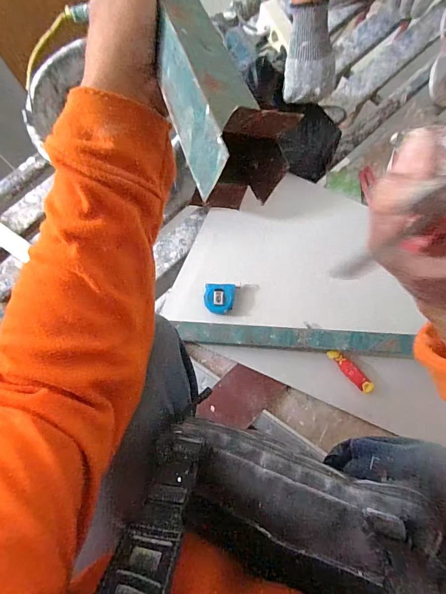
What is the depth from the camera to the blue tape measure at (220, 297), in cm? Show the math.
Edges: (203, 299), (235, 299)
Physical size across the view: about 6.4 cm
Size in pixels = 235 - 203 = 32 px
Focal length: about 360 px
Distance = focal length * physical size / size in pixels = 360 * 6.4 / 32 = 72.0 cm
